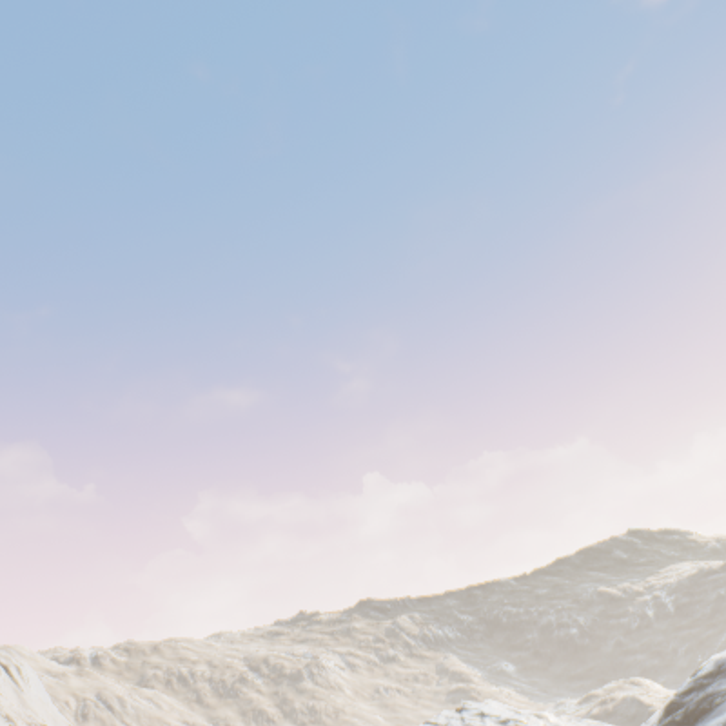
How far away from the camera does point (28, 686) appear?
72.7 m

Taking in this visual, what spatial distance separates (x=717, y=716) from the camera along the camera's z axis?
111ft

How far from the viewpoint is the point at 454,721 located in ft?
104

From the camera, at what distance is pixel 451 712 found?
33.2m

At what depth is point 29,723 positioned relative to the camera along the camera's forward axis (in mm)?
46038

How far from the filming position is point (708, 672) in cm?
3711

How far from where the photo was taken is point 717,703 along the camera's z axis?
3501 centimetres

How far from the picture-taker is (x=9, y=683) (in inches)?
2764
